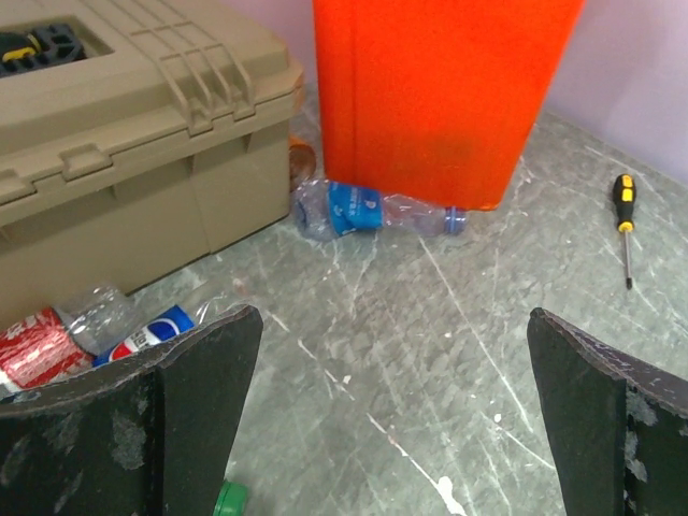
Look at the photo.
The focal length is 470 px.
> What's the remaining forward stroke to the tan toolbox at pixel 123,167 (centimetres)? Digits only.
18.4
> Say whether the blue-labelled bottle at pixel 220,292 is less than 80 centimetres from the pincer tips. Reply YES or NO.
YES
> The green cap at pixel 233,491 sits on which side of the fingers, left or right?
left
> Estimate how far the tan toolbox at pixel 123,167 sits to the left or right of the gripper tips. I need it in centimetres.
left by 20.8
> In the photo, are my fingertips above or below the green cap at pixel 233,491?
above
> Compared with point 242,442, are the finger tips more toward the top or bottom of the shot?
top
